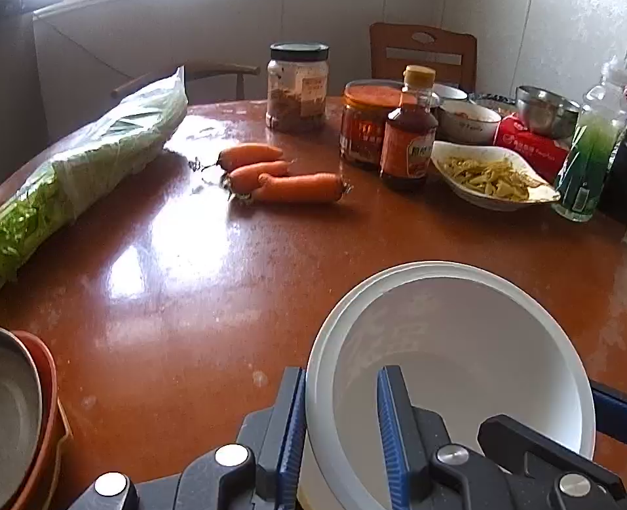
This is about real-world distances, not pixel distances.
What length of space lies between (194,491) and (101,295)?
11.98 inches

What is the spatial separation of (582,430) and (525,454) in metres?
0.030

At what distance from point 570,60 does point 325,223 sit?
1.008 meters

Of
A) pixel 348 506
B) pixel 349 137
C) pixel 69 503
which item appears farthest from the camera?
pixel 349 137

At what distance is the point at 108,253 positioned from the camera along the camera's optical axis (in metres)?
0.369

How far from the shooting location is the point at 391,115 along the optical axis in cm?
45.0

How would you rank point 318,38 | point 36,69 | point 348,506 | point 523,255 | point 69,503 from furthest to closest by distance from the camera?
point 318,38
point 36,69
point 523,255
point 69,503
point 348,506

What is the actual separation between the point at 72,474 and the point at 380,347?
21.2 cm

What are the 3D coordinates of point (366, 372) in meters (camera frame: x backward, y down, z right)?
(-0.153, 0.046, 0.021)

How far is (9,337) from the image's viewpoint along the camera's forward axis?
20.3cm

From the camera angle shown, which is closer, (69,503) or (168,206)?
(69,503)

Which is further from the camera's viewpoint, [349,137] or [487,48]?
[487,48]

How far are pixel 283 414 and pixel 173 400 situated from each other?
0.187m

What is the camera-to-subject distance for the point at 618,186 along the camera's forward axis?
0.470 metres

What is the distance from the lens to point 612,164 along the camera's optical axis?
0.486 meters

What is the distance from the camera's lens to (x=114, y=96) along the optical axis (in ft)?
3.501

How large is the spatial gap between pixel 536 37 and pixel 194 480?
4.474 ft

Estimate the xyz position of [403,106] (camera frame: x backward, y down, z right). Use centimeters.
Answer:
(-44.1, -17.5, 10.2)

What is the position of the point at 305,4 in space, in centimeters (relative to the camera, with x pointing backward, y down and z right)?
(-124.7, -89.9, -4.6)

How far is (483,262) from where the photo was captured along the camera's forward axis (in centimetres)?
38.4

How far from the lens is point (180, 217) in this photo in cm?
42.1

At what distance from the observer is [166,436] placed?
0.744 ft

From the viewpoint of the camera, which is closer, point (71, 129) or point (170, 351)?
point (170, 351)
